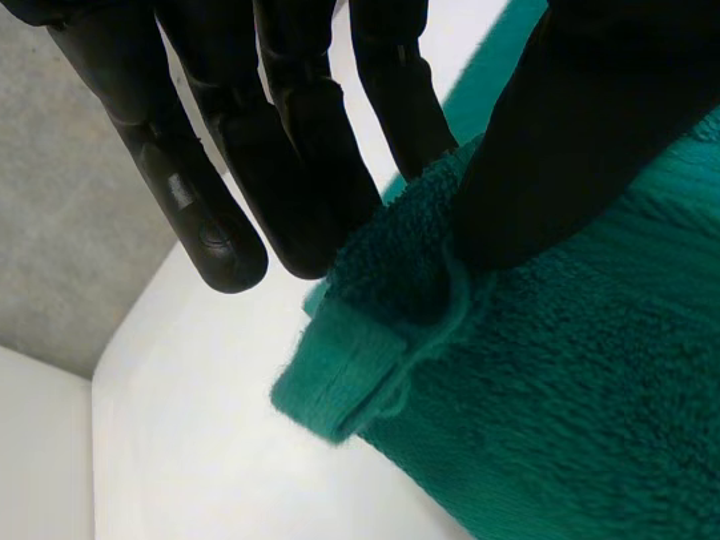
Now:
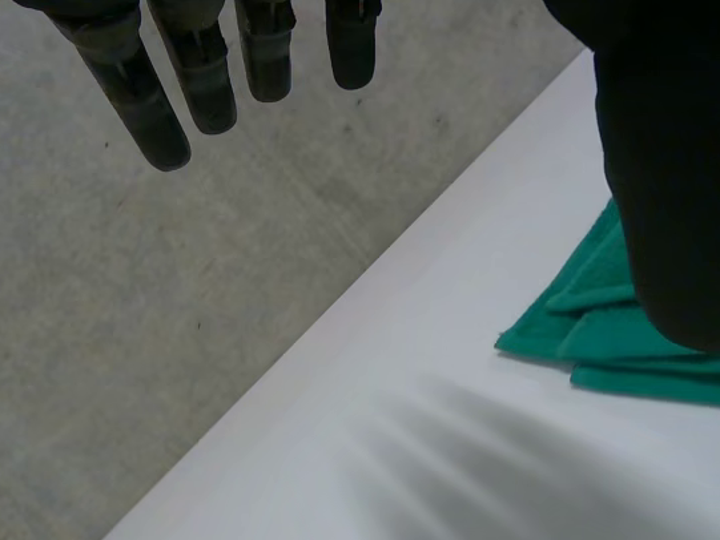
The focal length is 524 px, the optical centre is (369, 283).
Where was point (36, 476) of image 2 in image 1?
[55, 251]
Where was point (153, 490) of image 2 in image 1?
[172, 252]
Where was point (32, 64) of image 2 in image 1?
out of view
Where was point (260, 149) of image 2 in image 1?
out of view
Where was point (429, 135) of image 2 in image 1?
out of view
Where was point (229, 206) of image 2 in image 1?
out of view
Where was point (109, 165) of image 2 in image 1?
out of view
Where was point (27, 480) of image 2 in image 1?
[47, 256]
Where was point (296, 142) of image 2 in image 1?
out of view
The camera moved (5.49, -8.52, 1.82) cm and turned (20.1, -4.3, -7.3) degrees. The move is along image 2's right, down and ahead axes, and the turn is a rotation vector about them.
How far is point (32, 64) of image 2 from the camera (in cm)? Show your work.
In image 1: out of view, so can't triangulate
Depth ≈ 55.3 cm
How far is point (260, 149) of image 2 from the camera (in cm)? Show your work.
In image 1: out of view, so can't triangulate
Depth ≈ 64.6 cm
